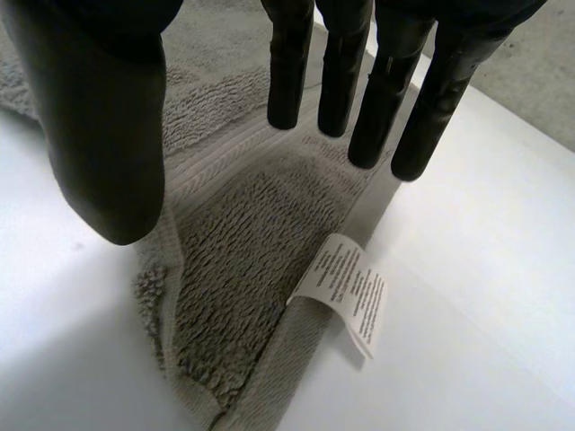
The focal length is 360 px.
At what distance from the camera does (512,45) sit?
21.91 inches

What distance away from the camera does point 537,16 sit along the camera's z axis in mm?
527

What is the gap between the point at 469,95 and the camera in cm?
55.4

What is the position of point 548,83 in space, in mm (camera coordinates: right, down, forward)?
(413, -201, 548)

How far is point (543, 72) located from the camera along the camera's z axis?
0.55 metres

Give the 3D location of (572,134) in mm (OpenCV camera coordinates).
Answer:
(454, -124, 552)

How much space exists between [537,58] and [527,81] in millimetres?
33

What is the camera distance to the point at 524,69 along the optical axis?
0.56 m

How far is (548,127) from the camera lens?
56.8 centimetres

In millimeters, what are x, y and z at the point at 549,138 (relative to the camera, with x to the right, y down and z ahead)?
(417, -116, 551)

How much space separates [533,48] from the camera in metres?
0.54

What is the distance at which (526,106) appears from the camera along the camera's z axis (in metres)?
0.57

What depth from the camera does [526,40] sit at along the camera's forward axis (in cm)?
54.5
